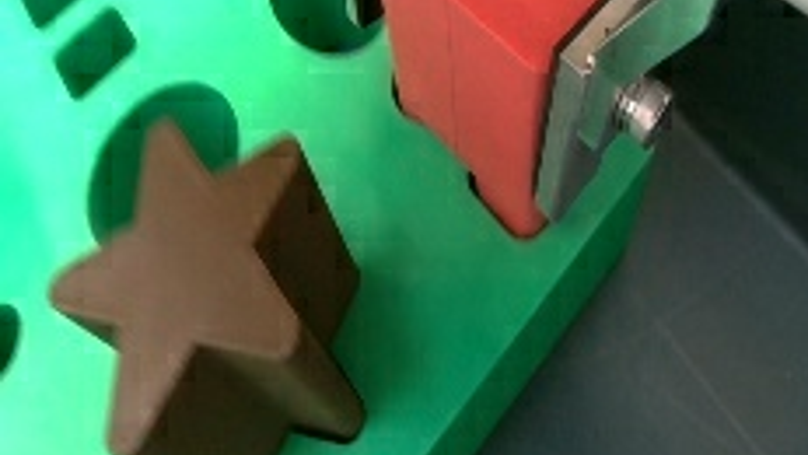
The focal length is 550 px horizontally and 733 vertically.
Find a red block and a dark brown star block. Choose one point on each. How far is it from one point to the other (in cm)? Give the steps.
Red block: pixel (480, 8), depth ≈ 11.6 cm
Dark brown star block: pixel (222, 306), depth ≈ 11.2 cm
Offset across the image ≈ 7.1 cm
Depth offset = 11.6 − 11.2 = 0.4 cm
Straight-line distance = √(offset across the image² + depth offset²) = √(7.1² + 0.4²) = 7.1 cm
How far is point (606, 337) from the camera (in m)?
0.187
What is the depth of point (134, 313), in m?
0.115
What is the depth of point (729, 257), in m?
0.192
